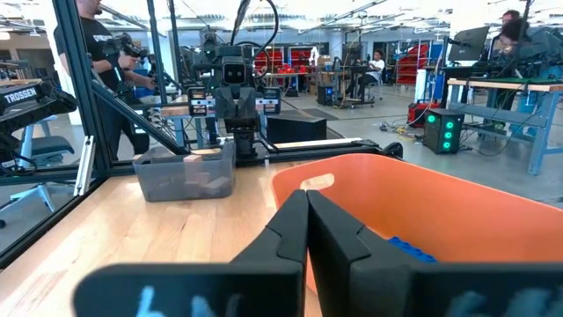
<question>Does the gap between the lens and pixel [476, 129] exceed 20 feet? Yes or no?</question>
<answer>No</answer>
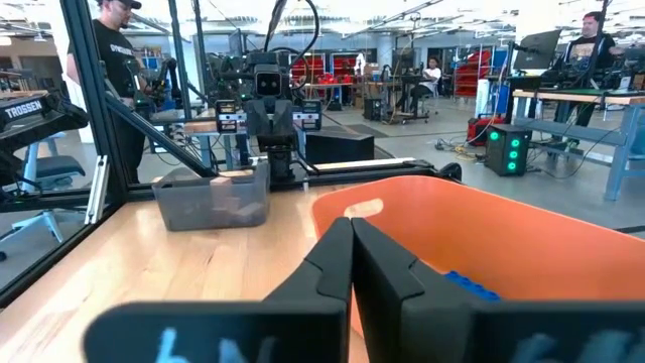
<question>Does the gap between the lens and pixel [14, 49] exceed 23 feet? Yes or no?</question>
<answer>No</answer>
